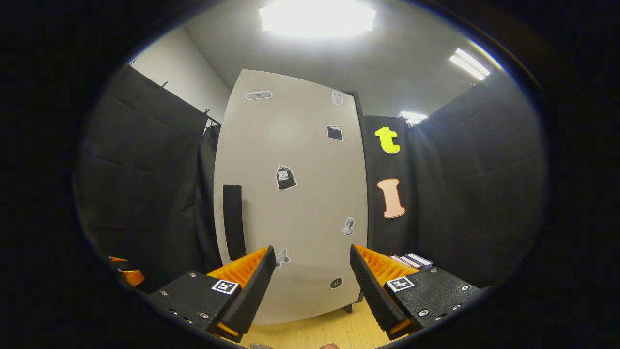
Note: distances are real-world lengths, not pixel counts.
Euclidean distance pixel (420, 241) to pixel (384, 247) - 26.4 cm
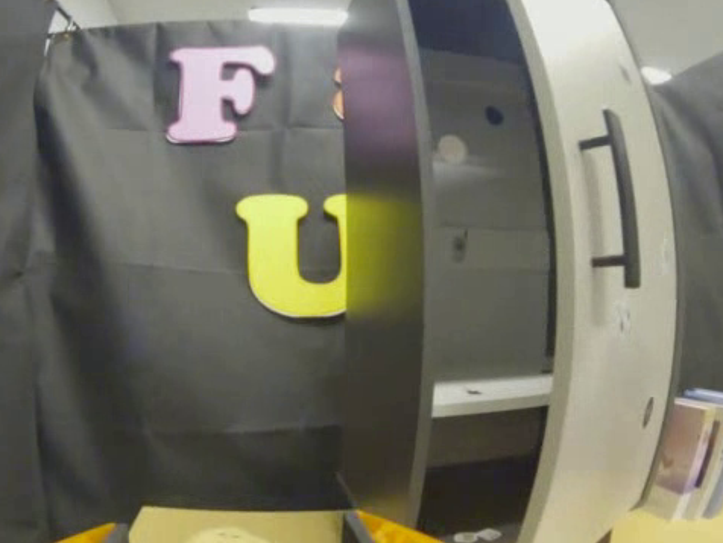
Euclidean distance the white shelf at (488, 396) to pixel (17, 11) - 143.5 cm
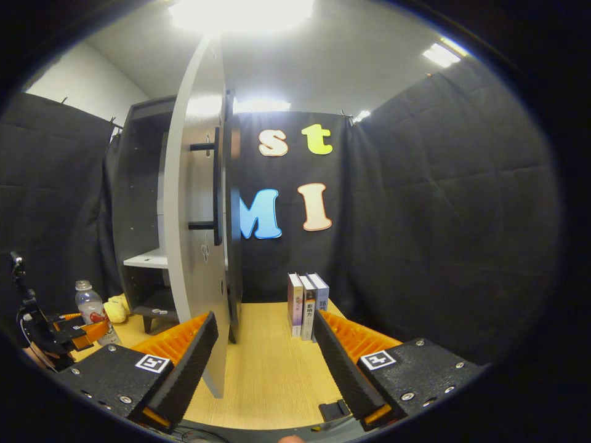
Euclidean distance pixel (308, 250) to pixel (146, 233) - 78.3 cm
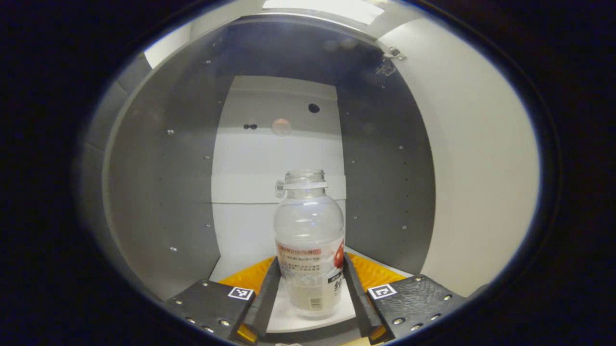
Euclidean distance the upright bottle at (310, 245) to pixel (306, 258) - 1.4 cm
